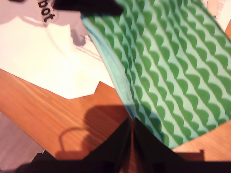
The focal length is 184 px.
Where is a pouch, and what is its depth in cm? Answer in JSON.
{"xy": [171, 55], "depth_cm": 25.2}
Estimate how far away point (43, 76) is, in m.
0.285
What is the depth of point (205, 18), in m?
0.271
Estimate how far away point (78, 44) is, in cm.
29.6
